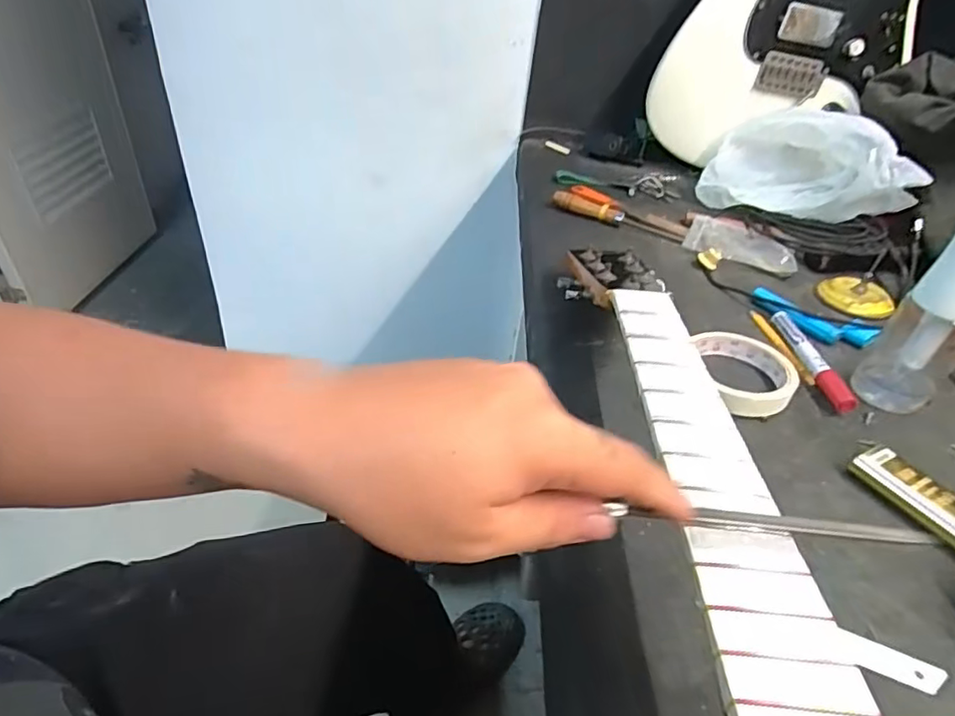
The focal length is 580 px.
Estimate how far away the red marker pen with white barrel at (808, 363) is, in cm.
51.8
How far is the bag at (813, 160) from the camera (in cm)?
70.3
